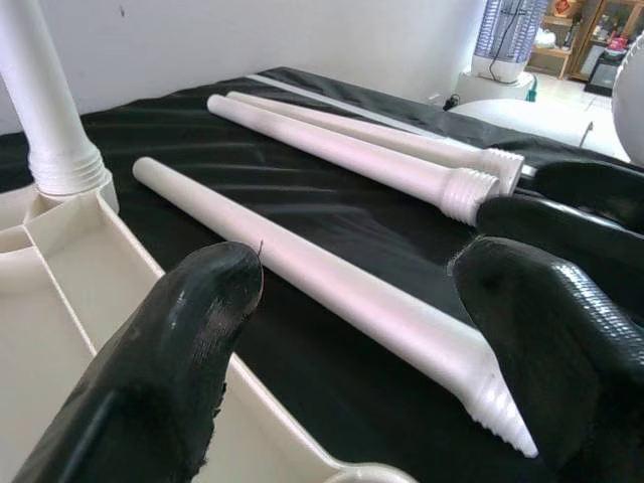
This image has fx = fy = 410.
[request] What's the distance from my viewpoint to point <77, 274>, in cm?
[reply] around 28.9 centimeters
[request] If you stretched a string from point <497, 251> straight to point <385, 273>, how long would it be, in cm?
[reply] around 23.5 centimeters
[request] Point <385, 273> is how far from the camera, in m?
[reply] around 0.319 meters
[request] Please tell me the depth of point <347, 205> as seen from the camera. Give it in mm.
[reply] around 406 millimeters
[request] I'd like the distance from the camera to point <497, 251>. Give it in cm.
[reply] around 8.6 centimeters
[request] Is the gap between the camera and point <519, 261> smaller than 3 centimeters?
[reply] no
